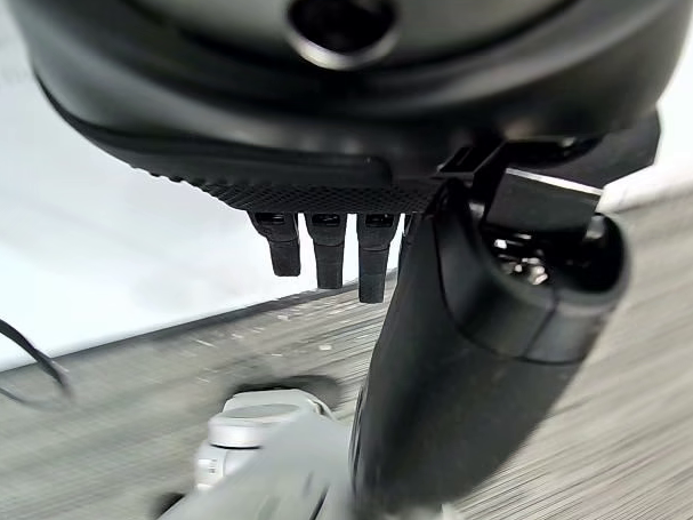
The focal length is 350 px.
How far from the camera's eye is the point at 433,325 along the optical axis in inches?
2.01

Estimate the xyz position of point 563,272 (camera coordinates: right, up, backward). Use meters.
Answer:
(0.030, -0.002, -0.046)

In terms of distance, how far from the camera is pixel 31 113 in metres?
0.158

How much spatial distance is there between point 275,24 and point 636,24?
0.034 m

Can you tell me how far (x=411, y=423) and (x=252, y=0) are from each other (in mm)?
66

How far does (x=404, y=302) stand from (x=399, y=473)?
4.1 cm

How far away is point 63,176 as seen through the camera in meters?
0.169

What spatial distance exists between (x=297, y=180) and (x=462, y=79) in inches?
0.90

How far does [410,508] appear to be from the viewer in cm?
8.1

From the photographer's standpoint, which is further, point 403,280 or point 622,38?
point 403,280

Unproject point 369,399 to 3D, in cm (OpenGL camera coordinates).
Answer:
(0.5, -2.9, -7.1)

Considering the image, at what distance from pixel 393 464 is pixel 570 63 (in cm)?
7.3

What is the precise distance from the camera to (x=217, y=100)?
0.039 meters

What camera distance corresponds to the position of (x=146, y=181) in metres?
0.133

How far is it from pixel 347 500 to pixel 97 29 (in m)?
0.118

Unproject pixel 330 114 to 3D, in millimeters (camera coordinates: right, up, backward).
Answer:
(-2, 15, -38)

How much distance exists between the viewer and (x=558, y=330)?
45 millimetres

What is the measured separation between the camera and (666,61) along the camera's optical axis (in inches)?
1.53

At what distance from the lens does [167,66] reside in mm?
37
